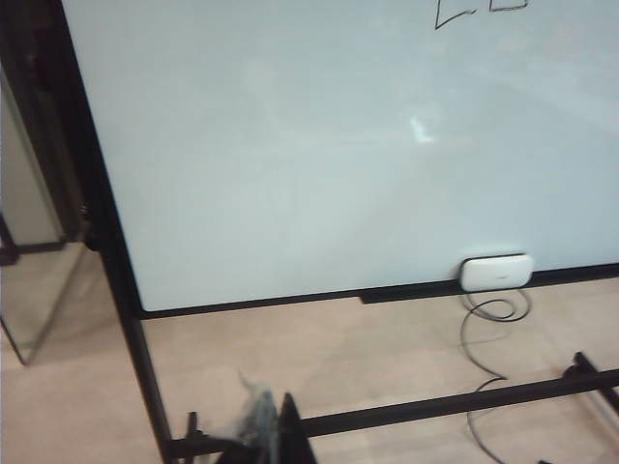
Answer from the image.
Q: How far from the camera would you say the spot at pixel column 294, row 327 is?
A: around 170.7 cm
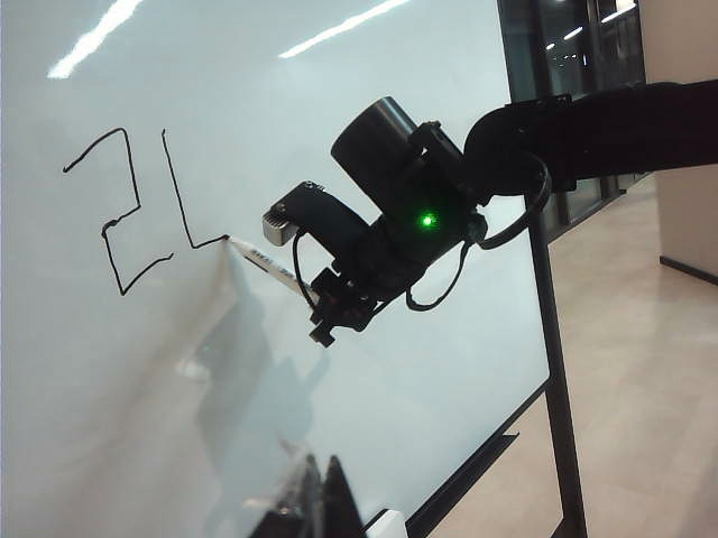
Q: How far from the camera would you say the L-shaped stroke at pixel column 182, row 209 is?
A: around 47.8 cm
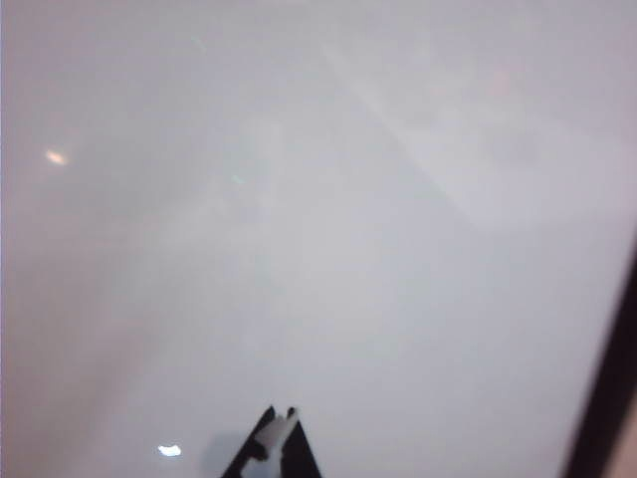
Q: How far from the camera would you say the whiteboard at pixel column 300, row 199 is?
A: around 29.7 cm
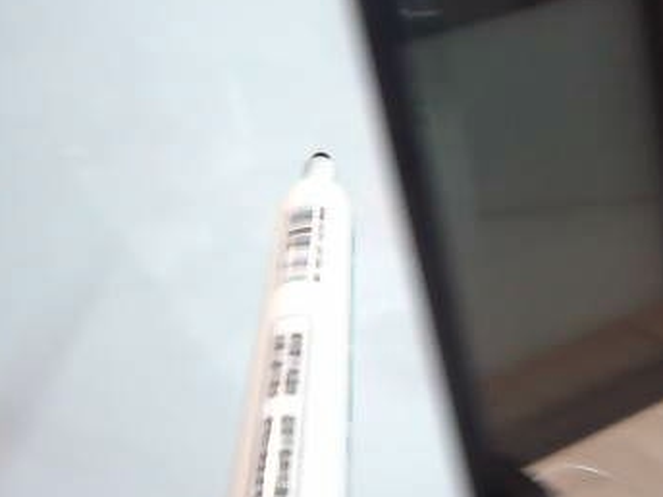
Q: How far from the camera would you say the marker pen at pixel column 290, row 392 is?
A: around 11.8 cm
